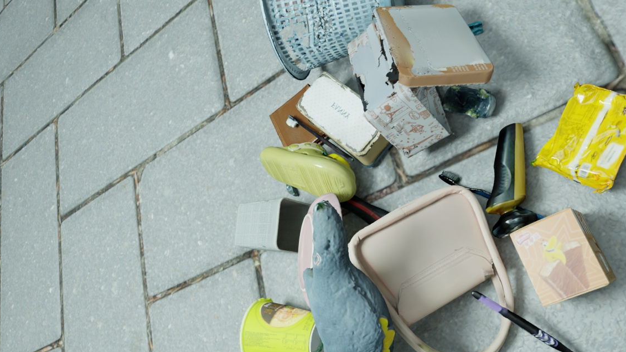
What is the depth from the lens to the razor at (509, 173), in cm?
69.1
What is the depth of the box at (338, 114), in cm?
85.0
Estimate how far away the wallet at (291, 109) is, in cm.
94.5
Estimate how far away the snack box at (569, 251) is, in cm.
61.8
